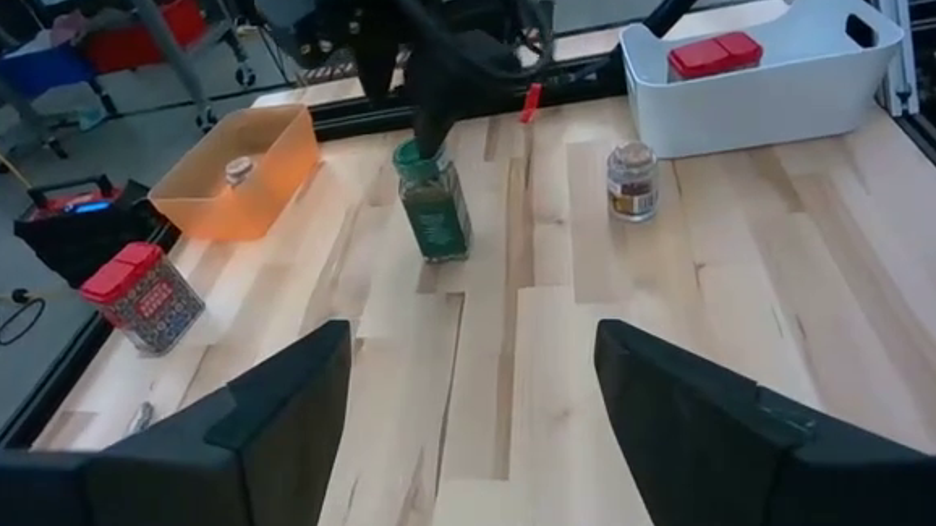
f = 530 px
Would you mind estimating how wide the jar located at (434,204) is? Report lengths in centimeters. Round it. Digits only. 5
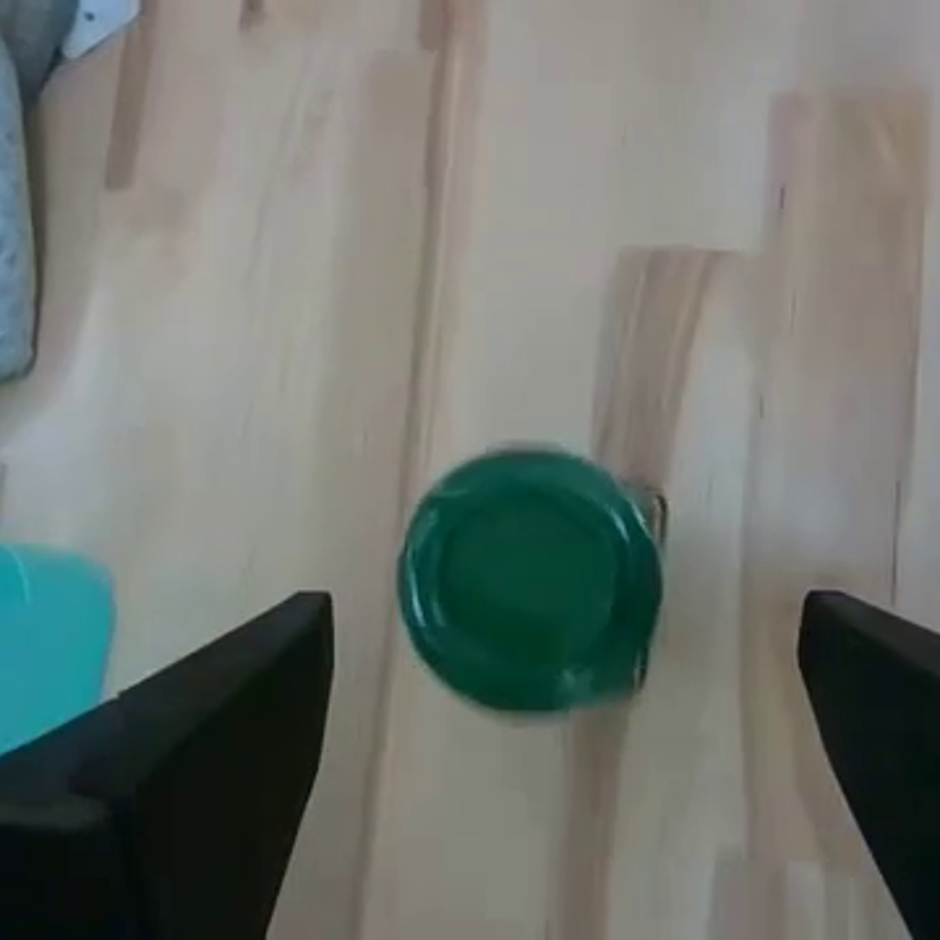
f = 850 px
Would you mind estimating how wide the green cap located at (528,580) is? Report lengths in centimeters. Round it. Digits only. 4
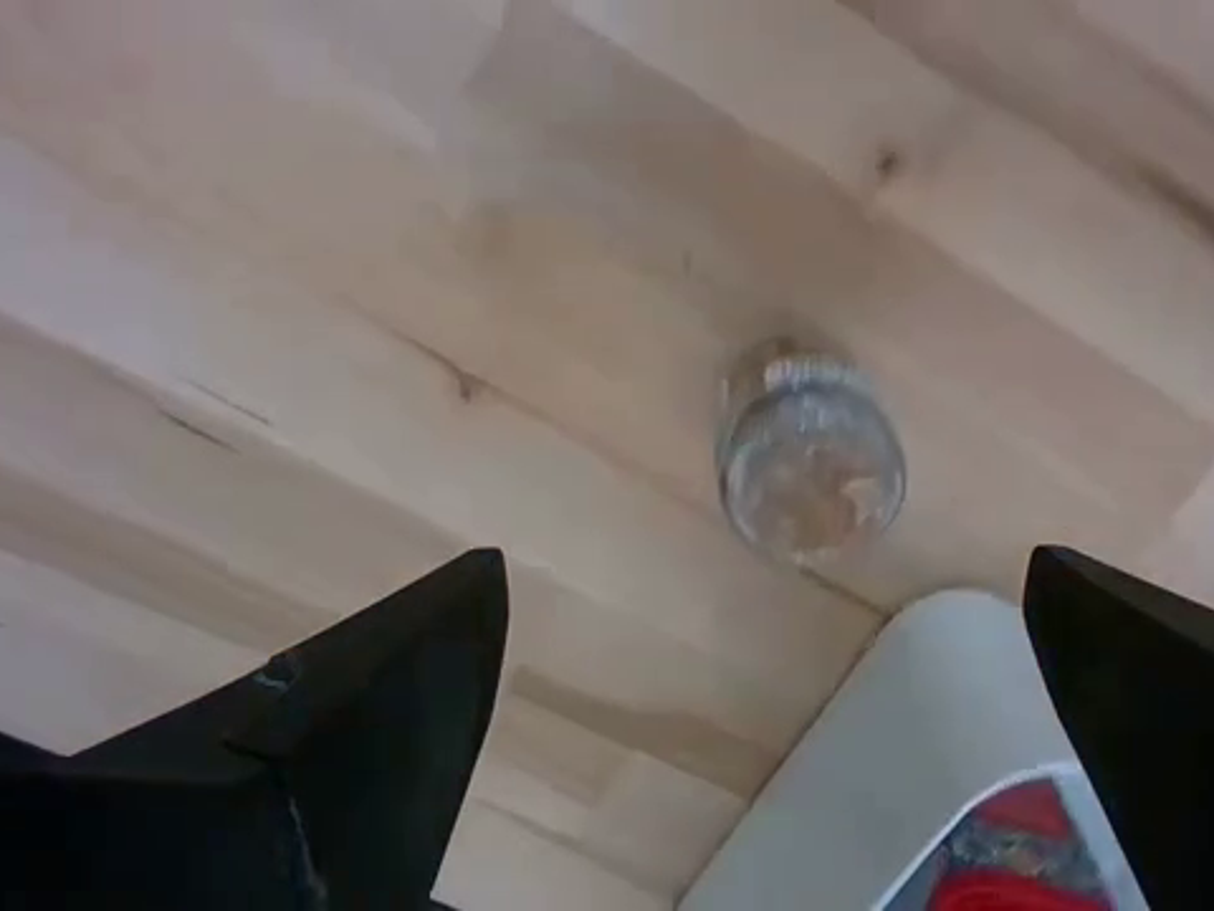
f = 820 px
Would you mind estimating how wide the tiny grey round jar located at (813,456) is? Report lengths in centimeters. Round it. Digits only. 4
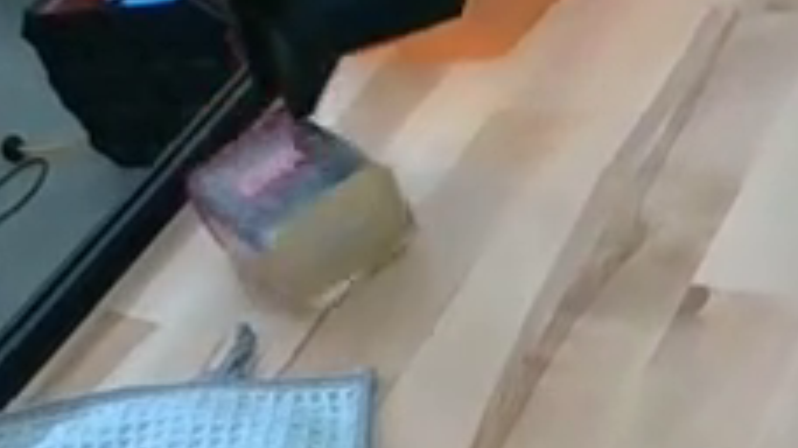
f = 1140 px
Would you mind estimating how wide the box located at (302,201) is? Report lengths in centimeters. Round it. Digits only. 7
